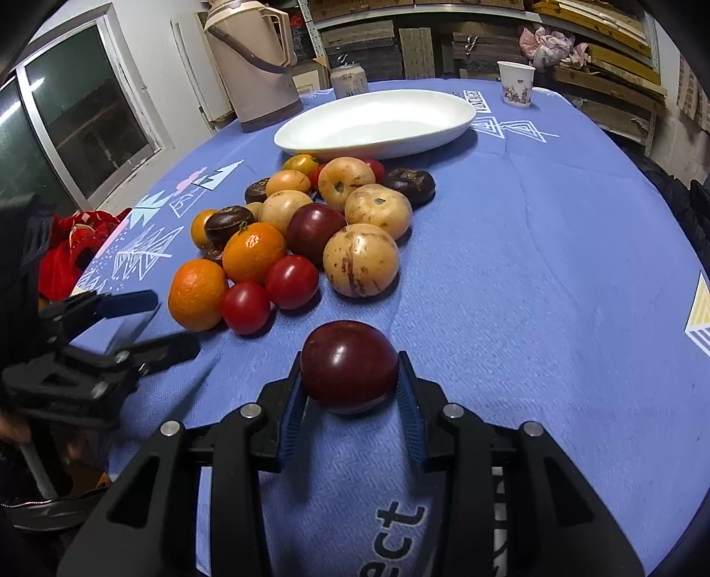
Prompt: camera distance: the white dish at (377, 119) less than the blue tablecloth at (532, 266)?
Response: No

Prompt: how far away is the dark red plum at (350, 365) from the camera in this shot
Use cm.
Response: Roughly 9.3 cm

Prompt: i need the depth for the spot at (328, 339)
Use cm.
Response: Roughly 9.9 cm

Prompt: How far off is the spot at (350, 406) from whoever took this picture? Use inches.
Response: Roughly 3.7 in

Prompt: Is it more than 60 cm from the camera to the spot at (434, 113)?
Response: No

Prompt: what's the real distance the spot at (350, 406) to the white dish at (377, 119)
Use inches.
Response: Roughly 15.4 in

